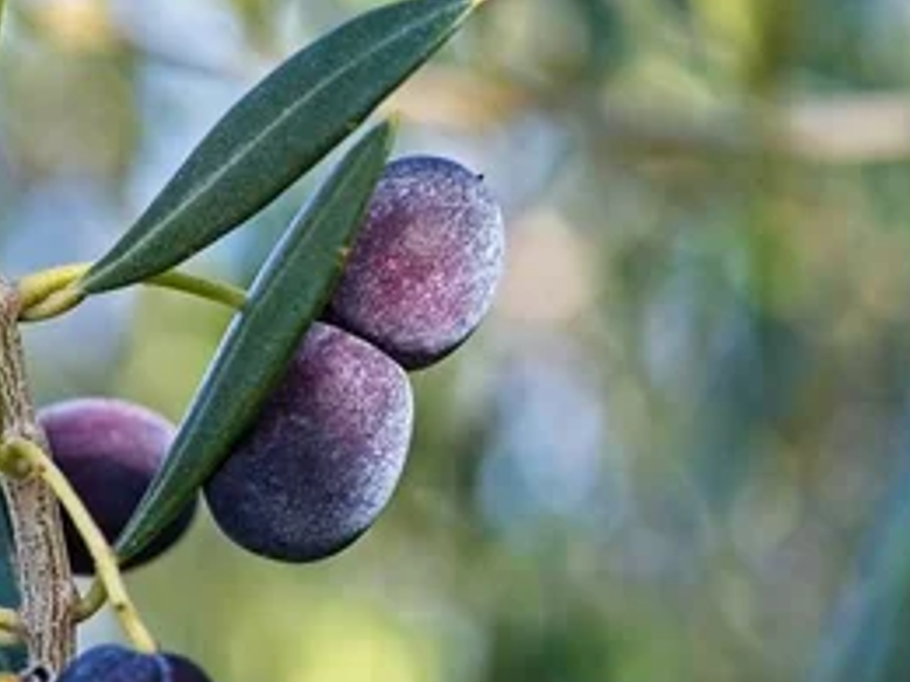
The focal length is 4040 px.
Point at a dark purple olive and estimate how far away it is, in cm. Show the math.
Location: (316, 452)
Opposite edges: (257, 550), (379, 354)
Apparent size = sqrt((379 - 257)^2 + (550 - 354)^2) = 231 px
Real size ≈ 1.9 cm
Distance from the camera = focal length * real size / apparent size = 4040 * 1.9 / 231 = 33.2 cm
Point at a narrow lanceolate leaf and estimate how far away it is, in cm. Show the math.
Location: (264, 337)
Opposite edges: (131, 557), (386, 127)
Apparent size = sqrt((386 - 131)^2 + (557 - 127)^2) = 500 px
Real size ≈ 4.0 cm
Distance from the camera = focal length * real size / apparent size = 4040 * 4.0 / 500 = 32.3 cm
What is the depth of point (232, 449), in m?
0.334
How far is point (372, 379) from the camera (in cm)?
33.3
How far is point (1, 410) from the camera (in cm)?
32.0
